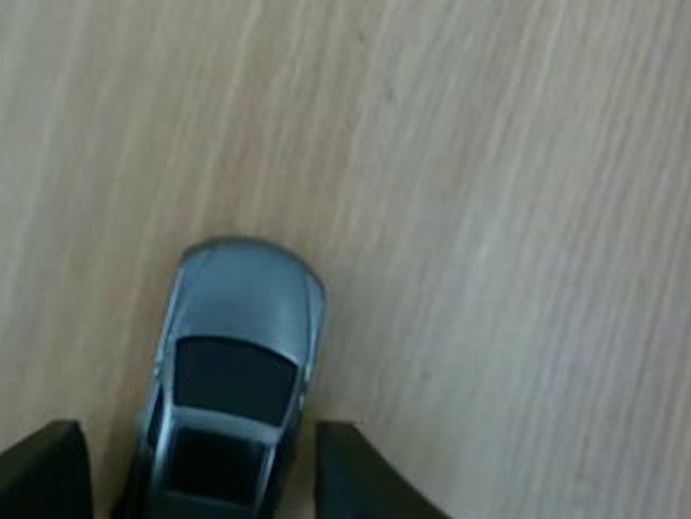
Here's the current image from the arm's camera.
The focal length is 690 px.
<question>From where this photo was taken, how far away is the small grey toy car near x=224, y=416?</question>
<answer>10.6 centimetres or so.</answer>
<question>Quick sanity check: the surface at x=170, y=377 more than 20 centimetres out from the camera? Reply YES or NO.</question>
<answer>NO.</answer>
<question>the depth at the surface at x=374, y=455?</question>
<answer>The surface at x=374, y=455 sits about 10.1 centimetres away.</answer>
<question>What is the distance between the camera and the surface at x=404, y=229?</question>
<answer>That's 13.3 centimetres.</answer>
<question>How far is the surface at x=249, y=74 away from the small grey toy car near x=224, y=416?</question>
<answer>Approximately 6.3 centimetres.</answer>
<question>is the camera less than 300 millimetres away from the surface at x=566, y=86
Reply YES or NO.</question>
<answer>YES.</answer>
